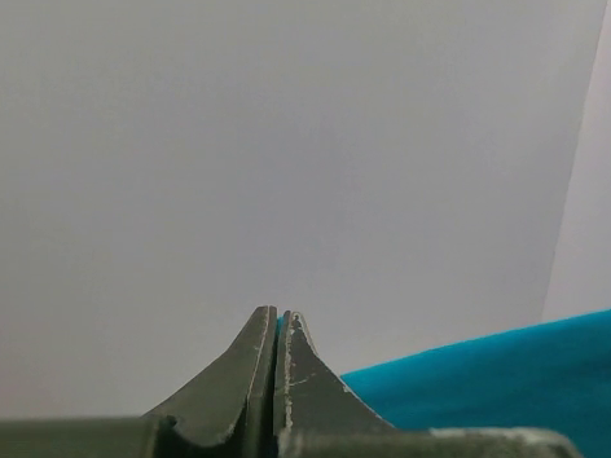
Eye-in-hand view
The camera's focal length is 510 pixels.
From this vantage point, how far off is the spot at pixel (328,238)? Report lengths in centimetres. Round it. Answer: It's about 74 centimetres away.
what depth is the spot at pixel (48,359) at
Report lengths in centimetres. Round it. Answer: 61 centimetres from the camera.
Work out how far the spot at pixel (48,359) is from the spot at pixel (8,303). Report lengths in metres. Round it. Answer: Somewhere around 0.09 metres.
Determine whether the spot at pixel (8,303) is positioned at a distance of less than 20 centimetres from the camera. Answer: nope
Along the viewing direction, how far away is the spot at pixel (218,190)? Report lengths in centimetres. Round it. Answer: The spot at pixel (218,190) sits about 64 centimetres away.
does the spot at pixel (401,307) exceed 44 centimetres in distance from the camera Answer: yep
